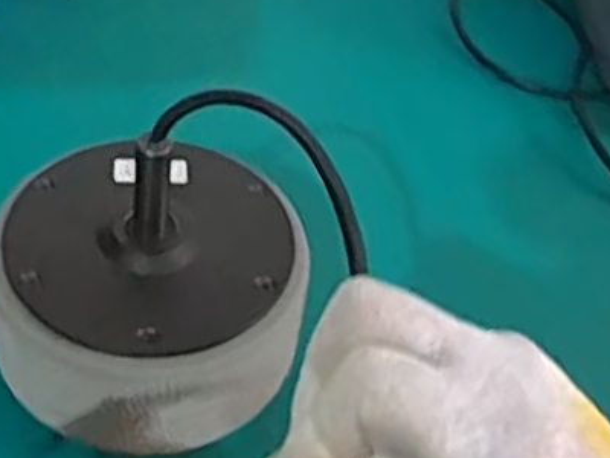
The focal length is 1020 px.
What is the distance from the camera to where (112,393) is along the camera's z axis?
431 millimetres

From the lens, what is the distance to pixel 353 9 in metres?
0.767

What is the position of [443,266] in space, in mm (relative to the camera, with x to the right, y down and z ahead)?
(82, 21, 635)

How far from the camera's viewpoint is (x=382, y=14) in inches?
30.16

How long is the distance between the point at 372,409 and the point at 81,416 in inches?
8.37

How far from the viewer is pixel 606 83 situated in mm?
741

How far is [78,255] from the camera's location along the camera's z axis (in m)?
0.456

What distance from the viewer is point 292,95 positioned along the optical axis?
2.254 ft

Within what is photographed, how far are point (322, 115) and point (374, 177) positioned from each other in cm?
5.7

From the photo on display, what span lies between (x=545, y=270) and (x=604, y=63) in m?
0.186

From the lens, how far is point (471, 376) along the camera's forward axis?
0.273m

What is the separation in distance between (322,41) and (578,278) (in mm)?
243

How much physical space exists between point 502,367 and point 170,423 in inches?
7.93

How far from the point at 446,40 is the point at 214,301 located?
37.8cm

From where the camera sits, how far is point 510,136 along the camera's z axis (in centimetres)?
69.2

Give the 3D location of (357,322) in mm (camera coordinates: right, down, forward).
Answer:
(14, 25, 284)

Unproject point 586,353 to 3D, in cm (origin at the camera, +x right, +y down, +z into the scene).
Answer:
(16.5, 7.2, 63.3)

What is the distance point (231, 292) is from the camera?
1.491 feet
